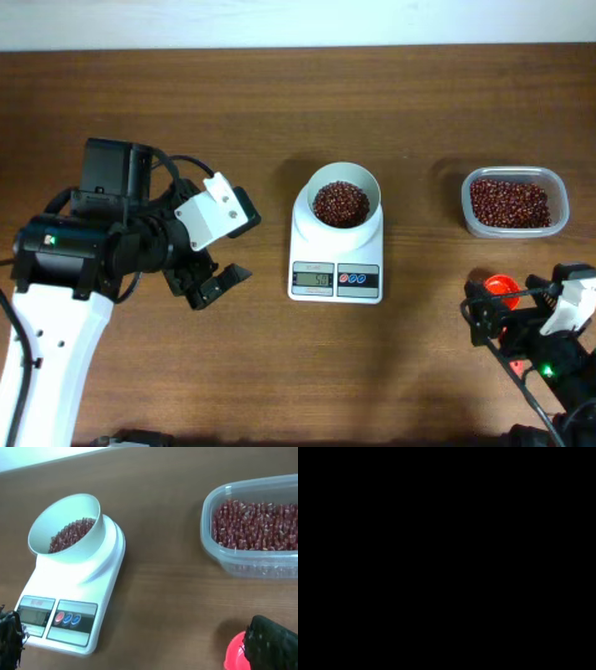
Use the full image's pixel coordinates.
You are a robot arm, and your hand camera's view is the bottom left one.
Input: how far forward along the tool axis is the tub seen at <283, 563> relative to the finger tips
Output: About 0.124 meters along the axis.
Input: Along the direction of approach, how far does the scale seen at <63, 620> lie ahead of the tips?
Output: 0.174 meters ahead.
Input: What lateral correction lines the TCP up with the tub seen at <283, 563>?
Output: About 0.140 meters to the right.
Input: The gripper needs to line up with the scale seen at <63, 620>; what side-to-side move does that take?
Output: Should be 0.102 meters to the left.
